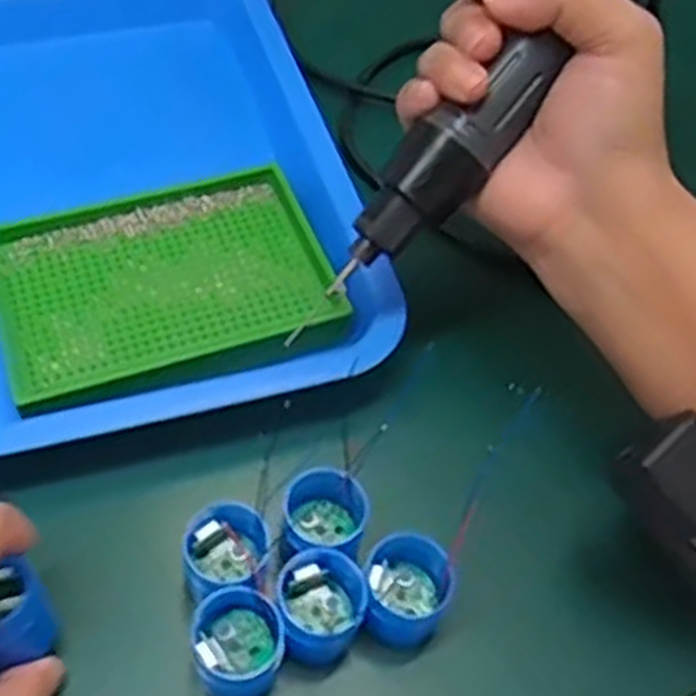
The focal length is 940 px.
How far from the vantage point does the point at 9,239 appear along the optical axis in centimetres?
39.3

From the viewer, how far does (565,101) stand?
32.7 cm

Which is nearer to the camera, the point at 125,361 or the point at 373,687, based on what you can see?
the point at 373,687

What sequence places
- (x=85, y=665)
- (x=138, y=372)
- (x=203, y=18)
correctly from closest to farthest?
(x=85, y=665) < (x=138, y=372) < (x=203, y=18)

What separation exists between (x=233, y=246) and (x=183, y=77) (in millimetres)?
158

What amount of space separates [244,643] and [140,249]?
0.572 feet

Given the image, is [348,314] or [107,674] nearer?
[107,674]

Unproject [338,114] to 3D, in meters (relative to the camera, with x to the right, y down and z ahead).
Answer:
(-0.005, -0.125, 0.497)

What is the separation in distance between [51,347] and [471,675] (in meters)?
0.198

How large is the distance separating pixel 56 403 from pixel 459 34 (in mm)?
203

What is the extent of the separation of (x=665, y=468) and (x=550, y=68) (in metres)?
0.142

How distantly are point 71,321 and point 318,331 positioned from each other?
0.101 m

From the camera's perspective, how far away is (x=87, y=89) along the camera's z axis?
0.511 metres

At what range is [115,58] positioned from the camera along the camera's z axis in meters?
0.505

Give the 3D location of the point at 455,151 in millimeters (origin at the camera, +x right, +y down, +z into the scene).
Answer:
(38, -70, 333)

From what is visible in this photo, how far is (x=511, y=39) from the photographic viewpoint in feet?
1.088

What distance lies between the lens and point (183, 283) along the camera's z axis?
0.393 m

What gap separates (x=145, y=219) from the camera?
1.344 feet

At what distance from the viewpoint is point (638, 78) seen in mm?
317

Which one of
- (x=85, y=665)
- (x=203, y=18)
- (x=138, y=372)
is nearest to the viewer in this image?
(x=85, y=665)

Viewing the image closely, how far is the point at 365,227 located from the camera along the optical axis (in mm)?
344

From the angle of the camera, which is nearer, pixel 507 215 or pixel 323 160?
pixel 507 215

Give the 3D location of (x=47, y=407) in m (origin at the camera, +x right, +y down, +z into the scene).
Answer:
(-0.114, 0.022, 0.351)
